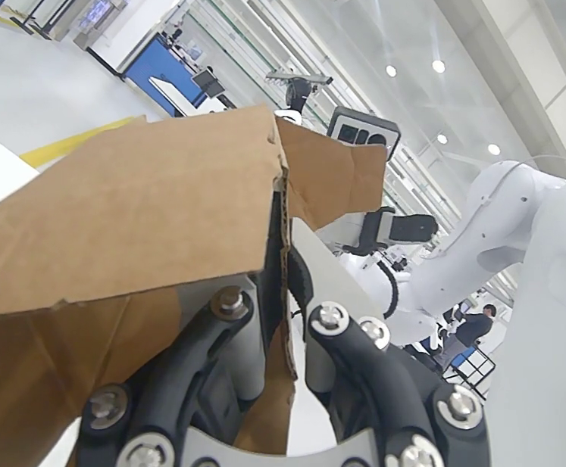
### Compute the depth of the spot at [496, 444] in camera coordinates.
32.3 centimeters.

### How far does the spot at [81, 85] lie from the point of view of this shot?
409.1 centimeters.

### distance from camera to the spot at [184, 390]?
7.4 centimeters.

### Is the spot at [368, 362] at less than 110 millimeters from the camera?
Yep.

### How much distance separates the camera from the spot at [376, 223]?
29.7 centimeters.

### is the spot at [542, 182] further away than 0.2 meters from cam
Yep.

